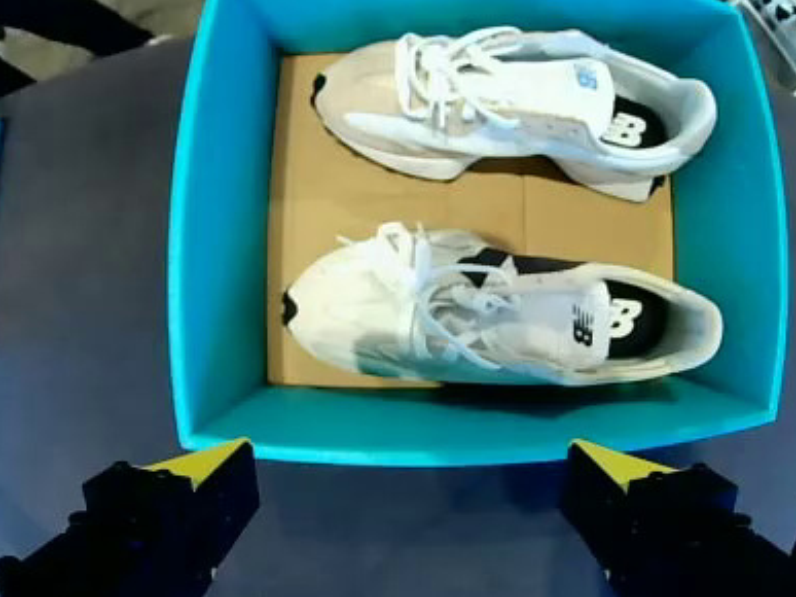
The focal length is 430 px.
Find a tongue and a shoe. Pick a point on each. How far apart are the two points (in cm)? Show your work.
Tongue: pixel (558, 328), depth: about 24.1 cm
Shoe: pixel (416, 307), depth: about 25.3 cm
Gap across the image: about 8.3 cm
Depth gap = 25.3 - 24.1 = 1.2 cm
Straight-line distance = sqrt(gap across the image^2 + depth gap^2) = sqrt(8.3^2 + 1.2^2) = 8.4 cm
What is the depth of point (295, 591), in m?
0.344
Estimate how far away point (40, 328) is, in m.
0.341
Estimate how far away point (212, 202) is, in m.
0.234
